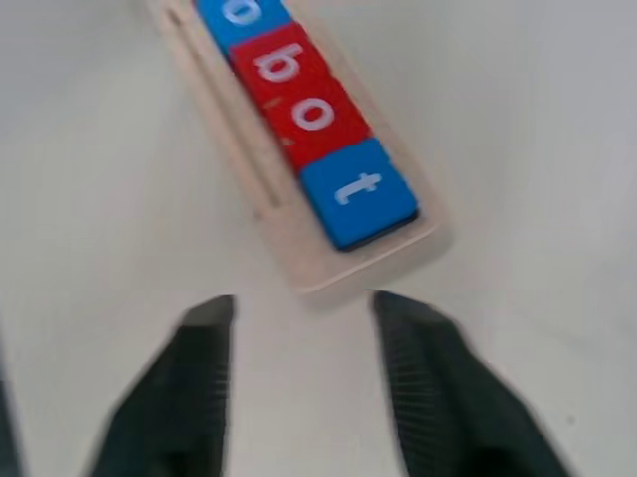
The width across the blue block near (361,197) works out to 3.2 cm.
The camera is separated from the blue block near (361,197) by 15.1 cm.
